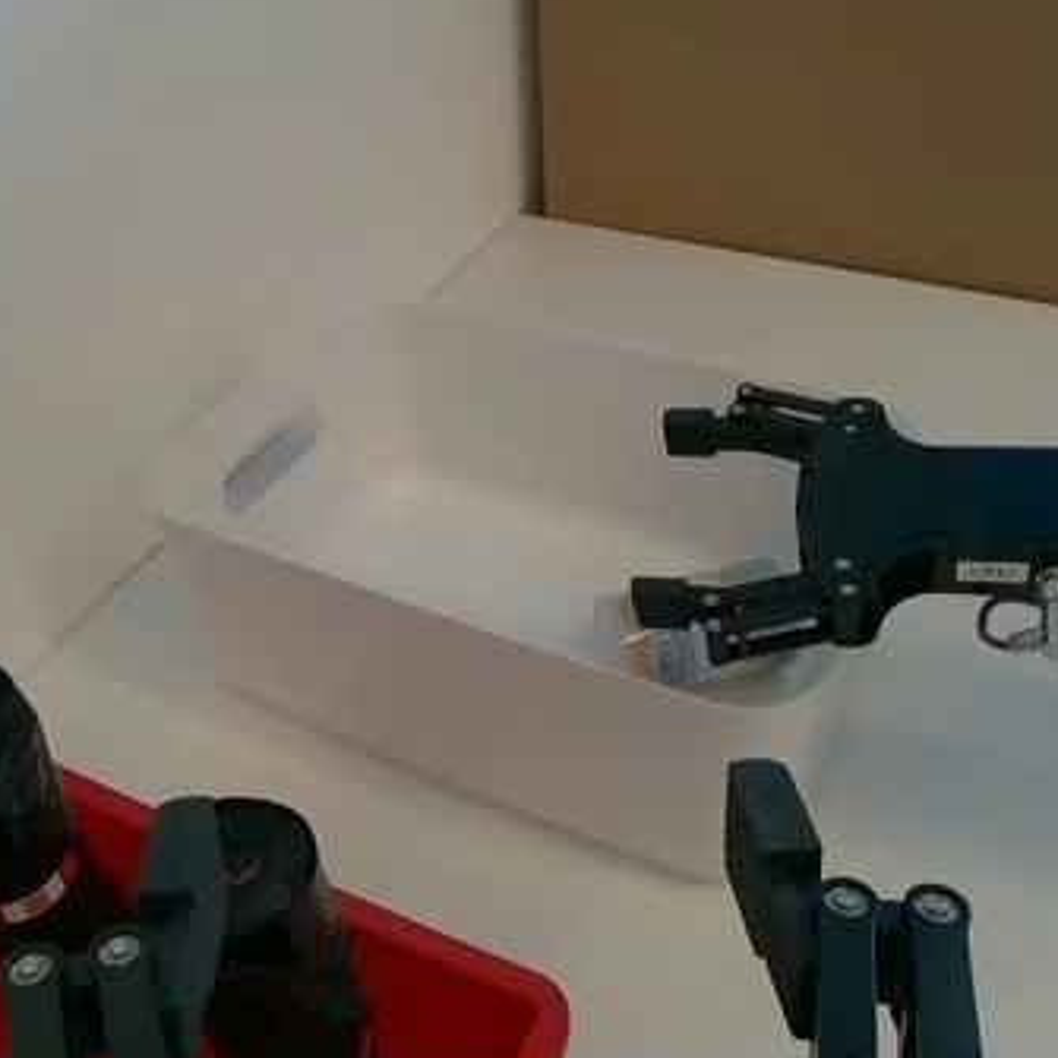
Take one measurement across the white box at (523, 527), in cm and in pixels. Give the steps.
True span ~ 21.5 cm
Endpoints: (430, 773), (594, 342)
Apparent span = sqrt((594 - 430)**2 + (773 - 342)**2) = 461 px
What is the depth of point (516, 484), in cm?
66.4
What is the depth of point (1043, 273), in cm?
80.7
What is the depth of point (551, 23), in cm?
90.5
